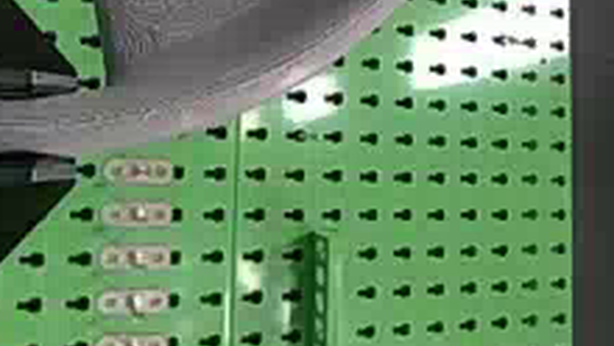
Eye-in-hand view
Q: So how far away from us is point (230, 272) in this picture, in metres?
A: Estimated at 0.731 metres.
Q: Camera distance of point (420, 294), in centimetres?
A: The depth is 80.0 centimetres.
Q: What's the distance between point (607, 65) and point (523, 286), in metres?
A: Looks like 0.399 metres.
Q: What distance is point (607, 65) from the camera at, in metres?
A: It's 0.960 metres away.
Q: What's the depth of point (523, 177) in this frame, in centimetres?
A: 84.7 centimetres, roughly.
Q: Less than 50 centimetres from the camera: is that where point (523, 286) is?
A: No.
